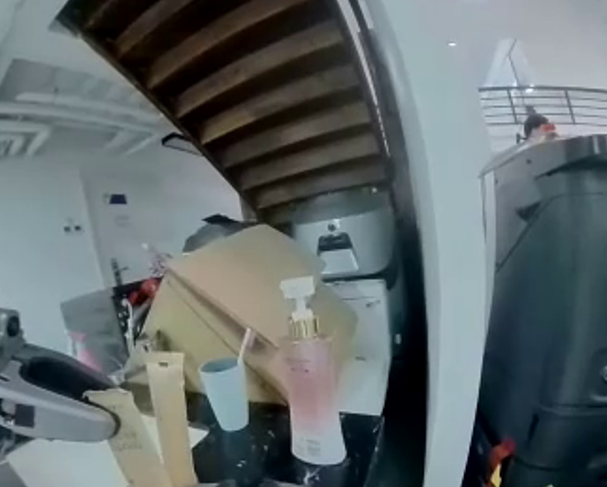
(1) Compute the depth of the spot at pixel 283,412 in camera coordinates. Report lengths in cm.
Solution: Roughly 47.1 centimetres from the viewpoint.
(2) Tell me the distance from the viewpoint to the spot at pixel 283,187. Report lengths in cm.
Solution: It's 270.3 centimetres away.
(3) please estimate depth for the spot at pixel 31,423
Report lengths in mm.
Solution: The spot at pixel 31,423 sits about 117 millimetres away.
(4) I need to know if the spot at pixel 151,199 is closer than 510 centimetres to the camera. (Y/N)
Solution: Y
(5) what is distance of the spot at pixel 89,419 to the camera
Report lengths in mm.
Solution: 140 millimetres or so.
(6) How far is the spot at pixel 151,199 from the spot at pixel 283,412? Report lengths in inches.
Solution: It's about 132.6 inches.
